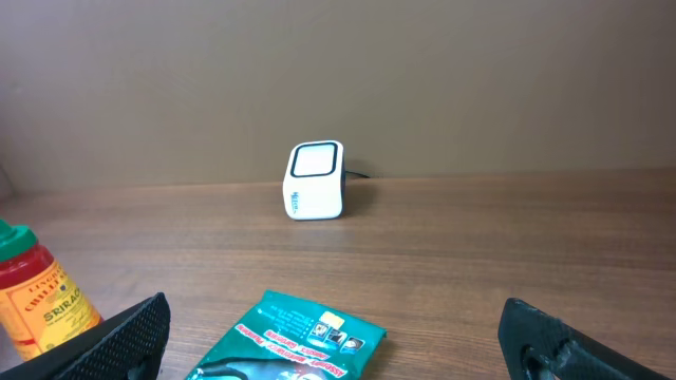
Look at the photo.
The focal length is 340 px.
[INFO] depth at the surface at (x=451, y=113): 562mm.
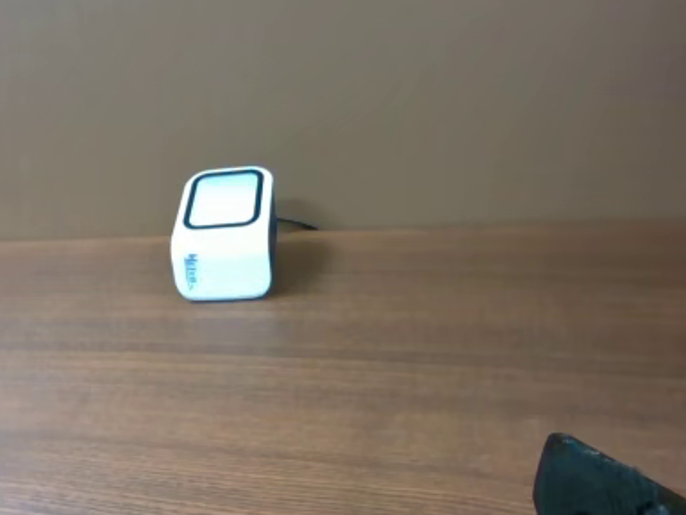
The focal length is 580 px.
[INFO] depth at the surface at (x=158, y=449): 354mm.
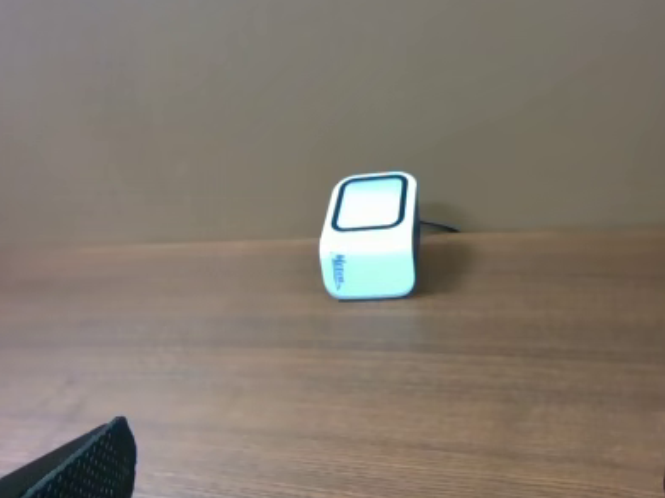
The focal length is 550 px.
[INFO] depth at the surface at (x=55, y=12): 680mm.
